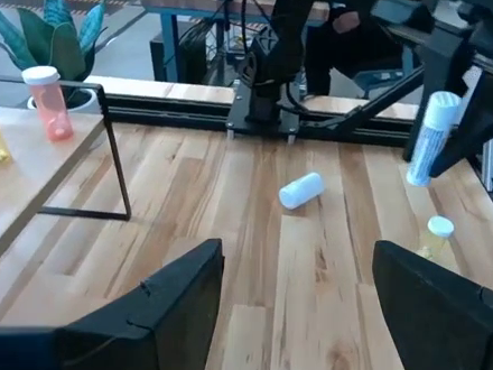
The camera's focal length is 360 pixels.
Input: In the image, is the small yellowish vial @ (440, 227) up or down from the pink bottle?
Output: Down.
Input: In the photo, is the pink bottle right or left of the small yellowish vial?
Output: Left.
